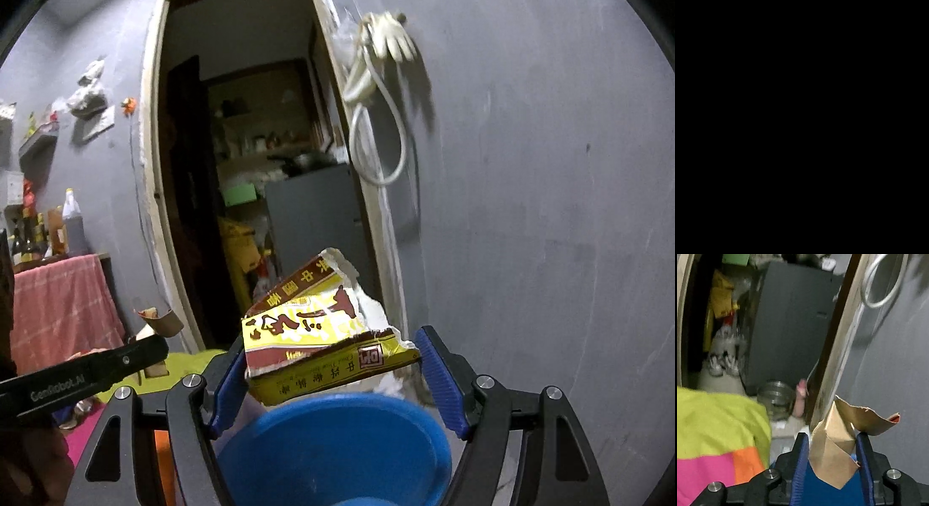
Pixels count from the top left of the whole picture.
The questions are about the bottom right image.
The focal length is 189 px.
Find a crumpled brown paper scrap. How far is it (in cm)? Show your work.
Location: (829, 447)
Endpoints: (814, 473), (867, 408)
Apparent size = sqrt((867 - 814)^2 + (473 - 408)^2) = 84 px
Physical size: about 5.3 cm
Distance = focal length * physical size / apparent size = 189 * 5.3 / 84 = 11.9 cm
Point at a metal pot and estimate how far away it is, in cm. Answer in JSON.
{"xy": [776, 395], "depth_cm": 103.5}
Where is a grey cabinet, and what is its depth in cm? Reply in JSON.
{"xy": [793, 322], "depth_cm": 101.3}
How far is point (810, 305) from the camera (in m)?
1.009
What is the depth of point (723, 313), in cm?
125.3
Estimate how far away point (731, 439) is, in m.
0.174
